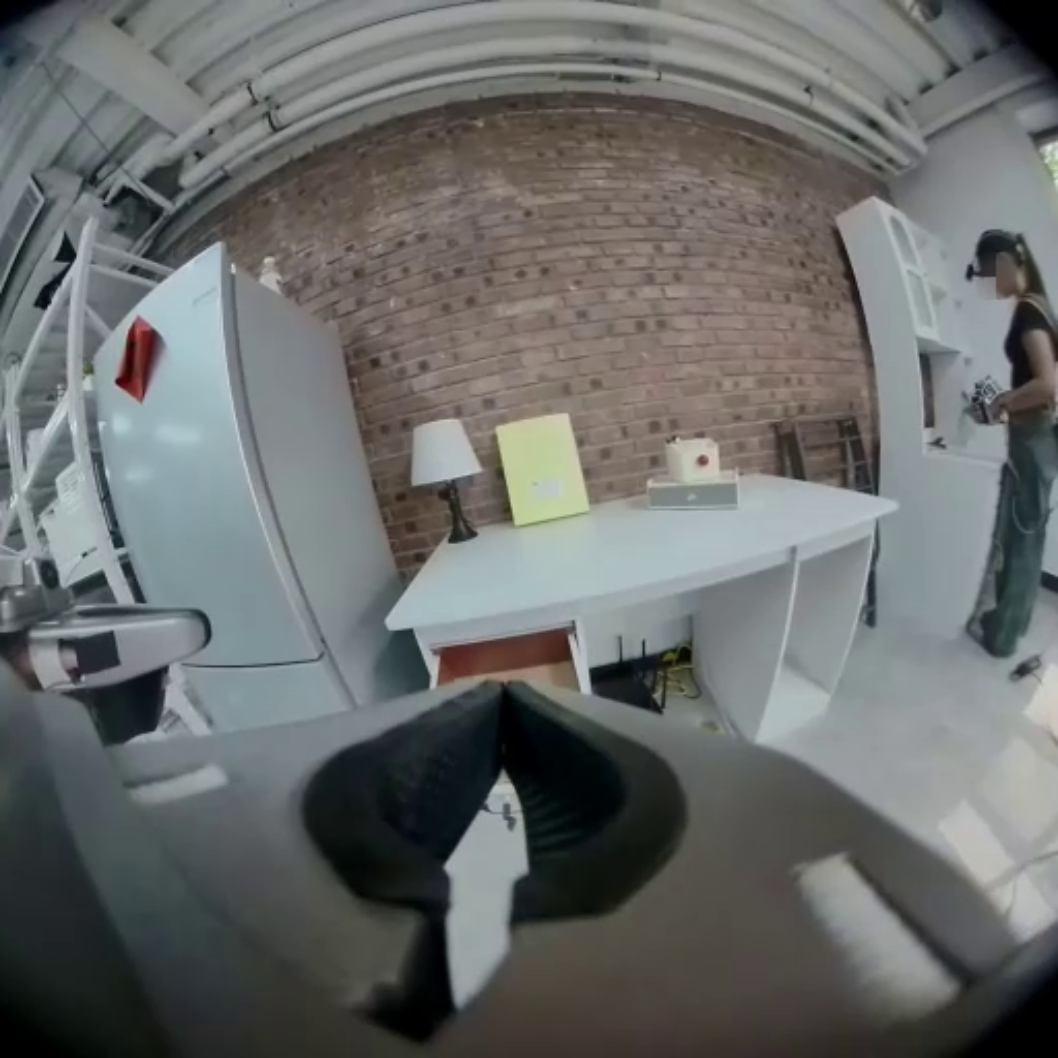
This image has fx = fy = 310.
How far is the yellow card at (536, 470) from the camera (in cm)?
98.3
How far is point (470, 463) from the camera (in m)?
0.889
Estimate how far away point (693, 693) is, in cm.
100.3
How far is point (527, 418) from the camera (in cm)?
100.9
